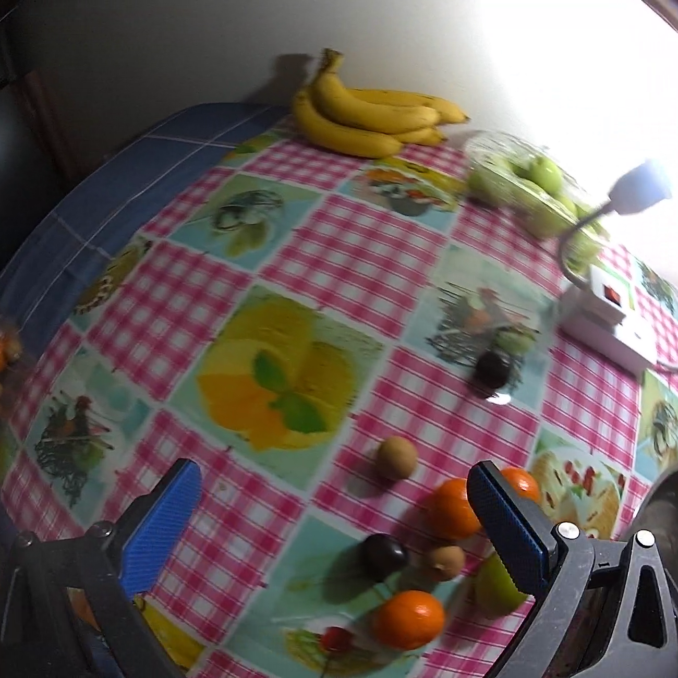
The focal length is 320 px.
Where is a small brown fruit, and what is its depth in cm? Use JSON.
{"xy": [397, 458], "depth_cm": 16.9}
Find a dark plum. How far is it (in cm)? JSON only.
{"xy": [382, 556], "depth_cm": 14.7}
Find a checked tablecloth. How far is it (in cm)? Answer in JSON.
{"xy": [342, 271], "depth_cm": 24.4}
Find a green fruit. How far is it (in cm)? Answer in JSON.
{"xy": [496, 590], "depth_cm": 12.8}
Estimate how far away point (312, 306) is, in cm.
23.0
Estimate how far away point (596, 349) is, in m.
0.213
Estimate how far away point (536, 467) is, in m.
0.182
